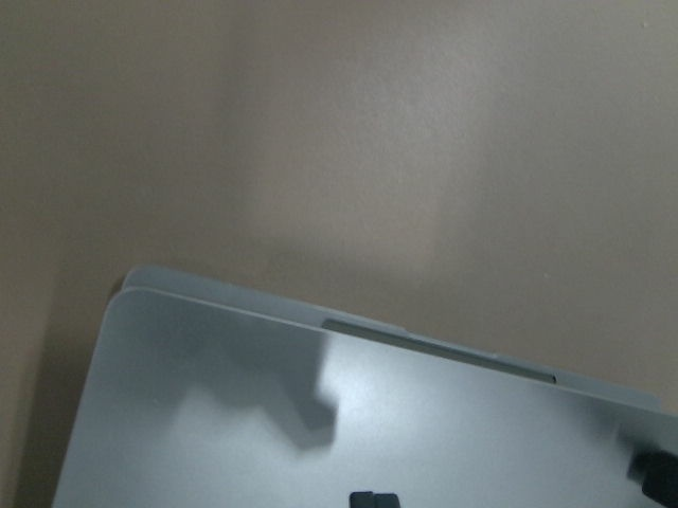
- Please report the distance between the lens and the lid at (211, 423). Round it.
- Around 21 cm.
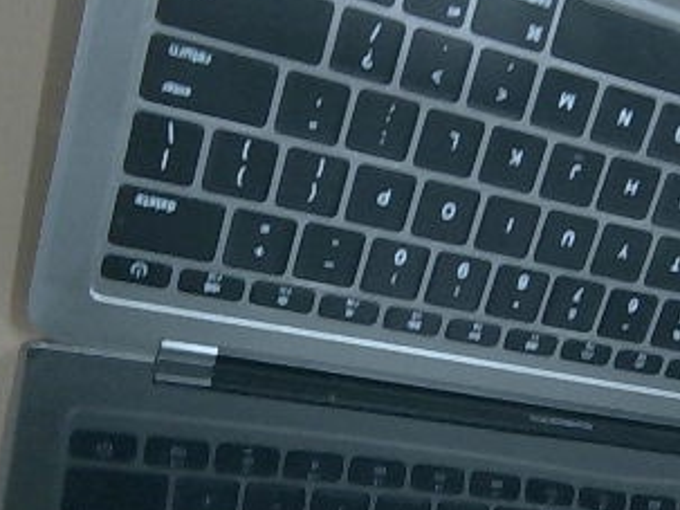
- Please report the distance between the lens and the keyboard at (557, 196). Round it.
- Around 29 cm.
